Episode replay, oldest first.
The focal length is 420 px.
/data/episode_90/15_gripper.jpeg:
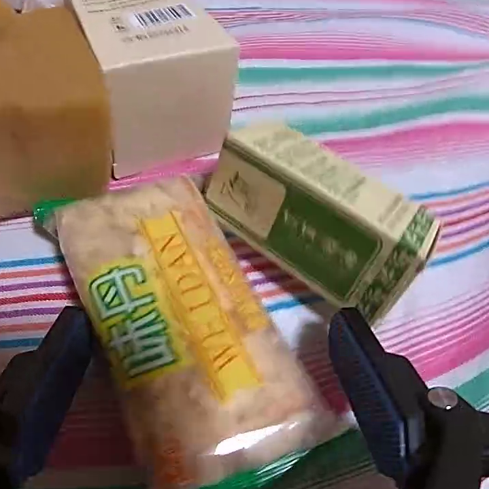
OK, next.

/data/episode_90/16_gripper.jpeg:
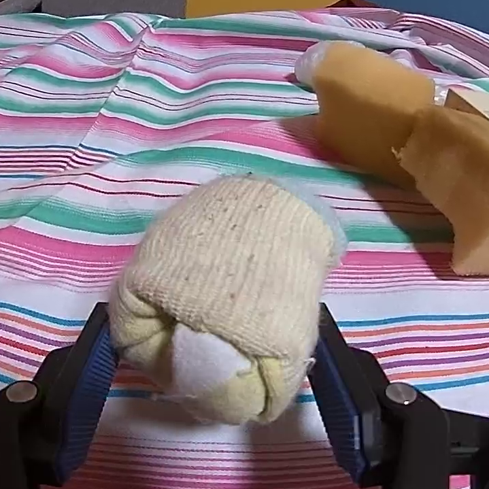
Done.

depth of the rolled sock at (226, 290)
0.090 m.
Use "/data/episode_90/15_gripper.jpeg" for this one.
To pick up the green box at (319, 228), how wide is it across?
0.040 m.
